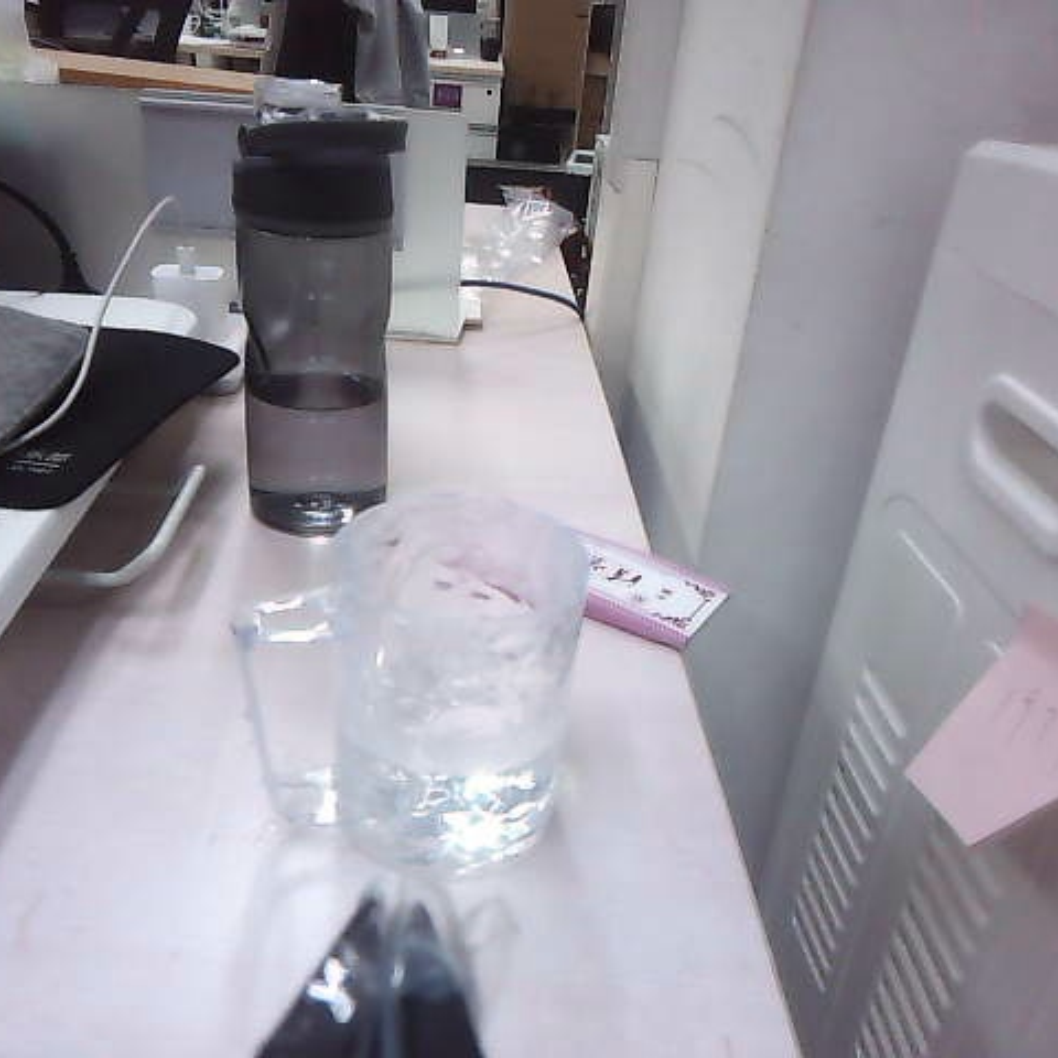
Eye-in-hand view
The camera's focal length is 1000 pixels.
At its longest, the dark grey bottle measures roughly 7.6in.
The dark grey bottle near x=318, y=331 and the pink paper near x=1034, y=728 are 12.8in apart.
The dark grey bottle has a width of 2.5in.
